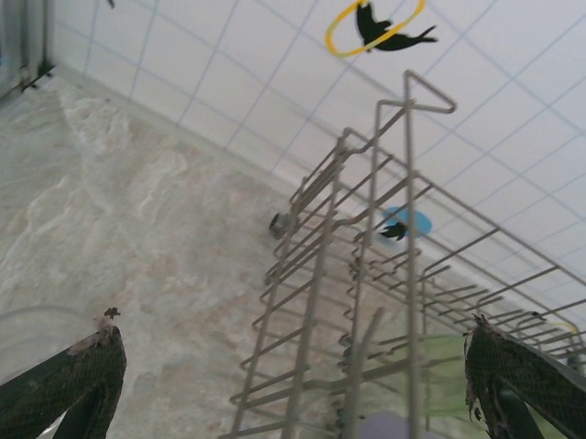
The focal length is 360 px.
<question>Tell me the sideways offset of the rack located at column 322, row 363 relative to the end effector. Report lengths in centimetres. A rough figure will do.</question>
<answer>Right by 3 centimetres</answer>
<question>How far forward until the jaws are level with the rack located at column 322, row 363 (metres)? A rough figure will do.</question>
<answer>0.21 metres</answer>
